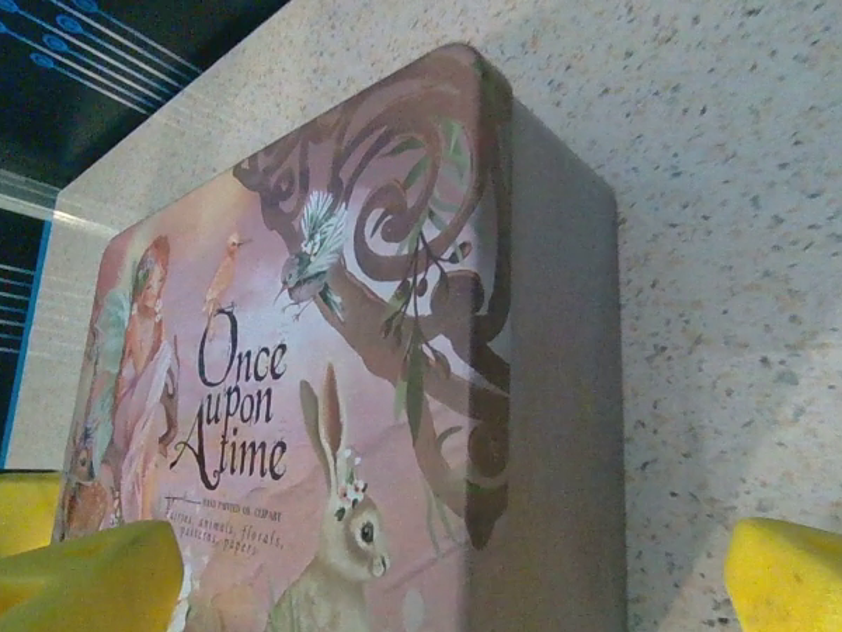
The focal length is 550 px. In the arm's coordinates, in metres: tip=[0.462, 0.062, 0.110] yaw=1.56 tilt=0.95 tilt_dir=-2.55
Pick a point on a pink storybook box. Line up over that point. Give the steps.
Pink storybook box: at (351, 371)
Going straight down, the gripper lands at: (653, 523)
Gap right in the picture: about -0.040 m
Gap up in the picture: about 0.039 m
Picture right, in the arm's axes = (cos(yaw), sin(yaw)) = (cos(1.56), sin(1.56)) = (0.011, 1.000)
Picture up, in the arm's axes = (-sin(yaw), cos(yaw)) = (-1.000, 0.011)
Move = gap right * picture right + gap up * picture up = -0.040 * (0.011, 1.000) + 0.039 * (-1.000, 0.011) = (-0.039, -0.040) m
Goal = tip + move = (0.462, 0.062) + (-0.039, -0.040) = (0.423, 0.022) m
Distance to move = sqrt((-0.039)^2 + (-0.040)^2) = 0.056 m
Already lined up (within 0.02 m)? 0.056 >= 0.02, so no
